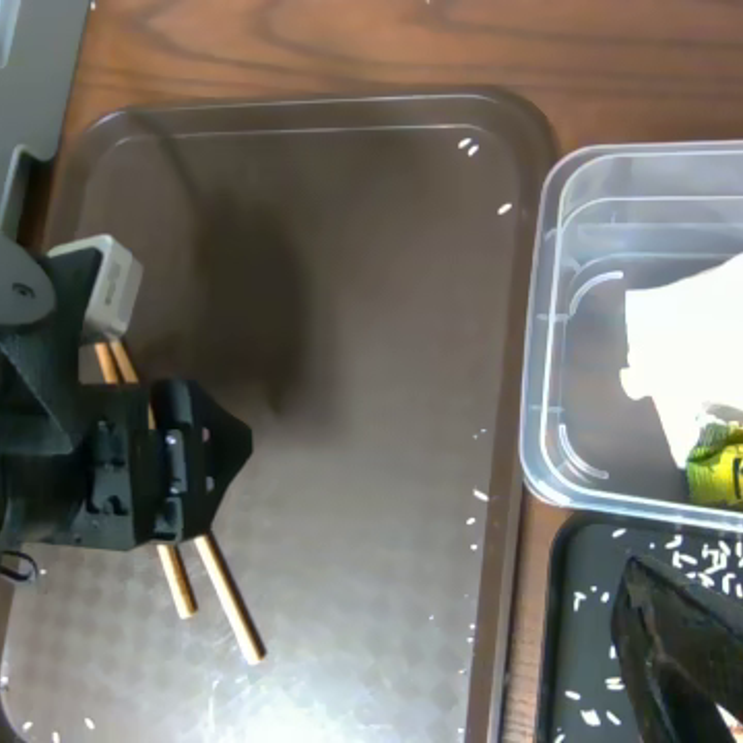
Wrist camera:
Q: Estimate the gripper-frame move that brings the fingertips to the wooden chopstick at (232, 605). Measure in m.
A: It's 0.024 meters to the left, 0.194 meters down and 0.202 meters forward.
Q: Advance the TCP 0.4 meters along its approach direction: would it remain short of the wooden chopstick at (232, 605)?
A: no
